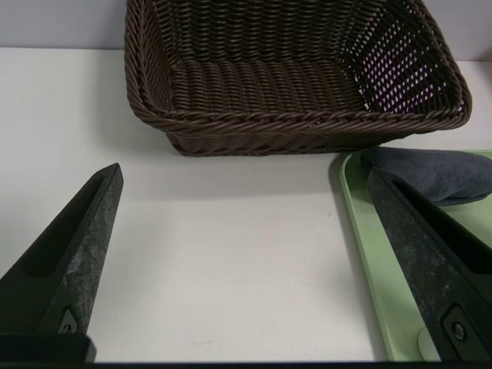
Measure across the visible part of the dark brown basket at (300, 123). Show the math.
True span ~ 29.9 cm
Opposite edges: (125, 78), (464, 78)
Span in the image = 464 - 125 = 339 px
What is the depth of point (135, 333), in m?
0.26
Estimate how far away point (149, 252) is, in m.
0.30
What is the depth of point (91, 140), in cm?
34.7
